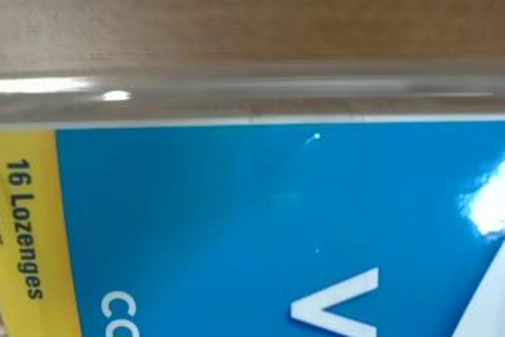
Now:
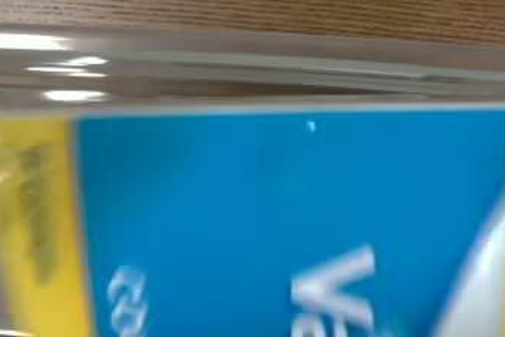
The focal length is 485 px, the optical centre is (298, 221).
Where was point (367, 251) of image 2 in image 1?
moved
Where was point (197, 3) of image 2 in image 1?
[216, 43]
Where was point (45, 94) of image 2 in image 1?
hidden
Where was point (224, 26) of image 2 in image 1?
[240, 60]
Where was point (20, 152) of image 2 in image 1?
moved
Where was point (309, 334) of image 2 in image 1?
moved
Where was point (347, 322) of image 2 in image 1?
moved
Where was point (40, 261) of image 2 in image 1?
moved
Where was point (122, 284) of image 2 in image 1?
moved
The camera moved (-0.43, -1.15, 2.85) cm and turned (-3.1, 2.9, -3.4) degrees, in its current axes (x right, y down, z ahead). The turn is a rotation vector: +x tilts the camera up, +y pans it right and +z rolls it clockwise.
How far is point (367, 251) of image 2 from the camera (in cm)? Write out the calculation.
Same point in image 1: it moved, so can't triangulate
Depth ≈ 6.1 cm
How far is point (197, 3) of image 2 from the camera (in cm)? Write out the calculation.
Same point in image 1: (216, 43)
Lens distortion: small
Without the rotation = (216, 43) rotated by (3.1, -2.9, 3.4) degrees = (200, 5)
Parallax in x = 200 - 197 = 3 px, too small to triangulate
Depth ≈ 18.3 cm
